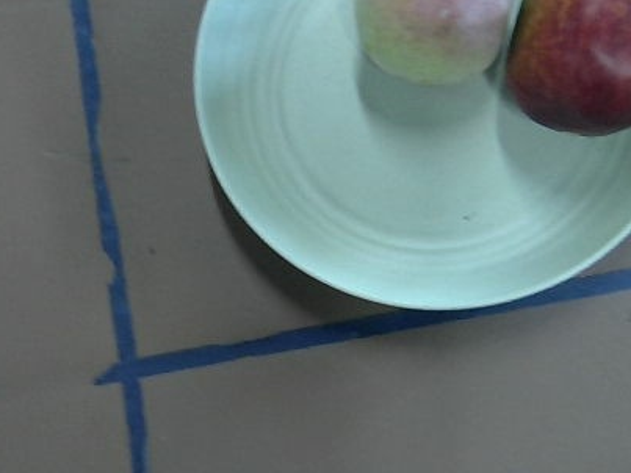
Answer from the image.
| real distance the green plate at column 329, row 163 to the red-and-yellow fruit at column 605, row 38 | 5.3 inches. |
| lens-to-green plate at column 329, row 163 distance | 14.2 inches. |
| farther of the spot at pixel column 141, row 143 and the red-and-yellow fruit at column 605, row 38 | The spot at pixel column 141, row 143. |
